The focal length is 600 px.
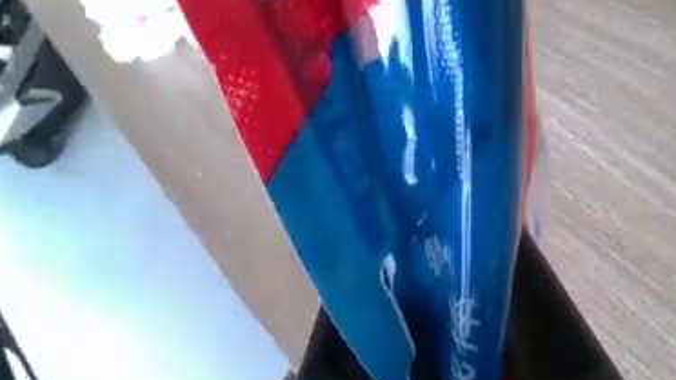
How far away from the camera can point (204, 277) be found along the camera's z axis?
147.0cm

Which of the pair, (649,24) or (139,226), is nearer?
(649,24)

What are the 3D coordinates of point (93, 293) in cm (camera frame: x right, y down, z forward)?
(-68.0, 29.1, 168.3)

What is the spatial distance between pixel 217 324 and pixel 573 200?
1227mm

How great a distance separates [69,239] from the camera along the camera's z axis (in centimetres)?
182.3

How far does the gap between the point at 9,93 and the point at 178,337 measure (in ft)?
2.99

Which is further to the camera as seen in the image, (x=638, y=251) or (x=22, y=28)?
(x=22, y=28)

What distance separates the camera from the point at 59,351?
168.6 cm

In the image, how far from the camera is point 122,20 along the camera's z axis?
0.49 m

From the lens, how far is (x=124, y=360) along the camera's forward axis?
152.9 centimetres

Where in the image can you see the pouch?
[413,184]

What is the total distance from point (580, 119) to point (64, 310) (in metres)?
1.75

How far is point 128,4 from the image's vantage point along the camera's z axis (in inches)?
18.59

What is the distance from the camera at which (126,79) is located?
0.54 m

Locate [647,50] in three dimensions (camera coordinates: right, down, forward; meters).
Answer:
(0.148, -0.067, 0.279)

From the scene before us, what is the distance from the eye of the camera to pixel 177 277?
1522mm

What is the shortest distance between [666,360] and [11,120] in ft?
6.36

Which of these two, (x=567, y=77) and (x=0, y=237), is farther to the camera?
(x=0, y=237)
